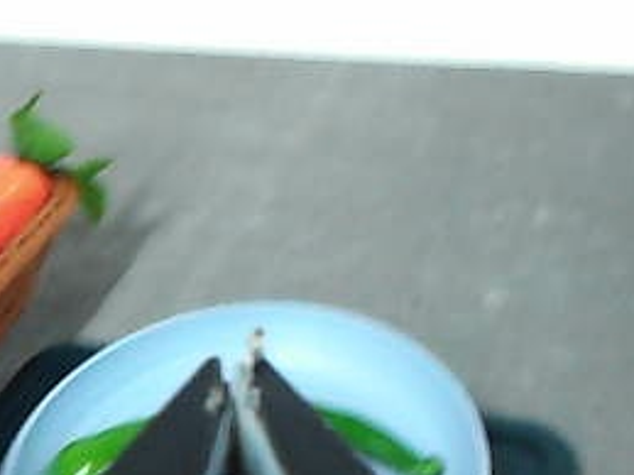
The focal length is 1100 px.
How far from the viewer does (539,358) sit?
21.18 inches

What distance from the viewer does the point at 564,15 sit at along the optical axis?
762mm

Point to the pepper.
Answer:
[373,439]

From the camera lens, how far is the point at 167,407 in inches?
4.49

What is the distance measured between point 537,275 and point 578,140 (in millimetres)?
143

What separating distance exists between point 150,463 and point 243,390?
0.068 ft

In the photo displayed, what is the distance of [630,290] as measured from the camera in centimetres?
57.5

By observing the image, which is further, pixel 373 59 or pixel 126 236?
pixel 373 59

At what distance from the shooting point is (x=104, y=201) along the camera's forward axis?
60.3 cm

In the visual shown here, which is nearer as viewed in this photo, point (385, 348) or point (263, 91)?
point (385, 348)

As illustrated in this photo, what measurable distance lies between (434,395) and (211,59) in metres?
0.427

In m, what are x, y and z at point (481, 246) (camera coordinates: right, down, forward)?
(0.090, 0.004, 0.616)

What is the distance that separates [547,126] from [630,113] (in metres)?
0.054

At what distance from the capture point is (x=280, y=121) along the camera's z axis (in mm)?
748

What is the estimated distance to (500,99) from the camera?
29.53 inches

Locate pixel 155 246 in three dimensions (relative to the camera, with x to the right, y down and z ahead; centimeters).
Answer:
(-9.4, 0.5, 63.5)

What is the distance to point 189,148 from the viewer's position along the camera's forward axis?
724 millimetres

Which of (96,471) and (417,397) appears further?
(417,397)
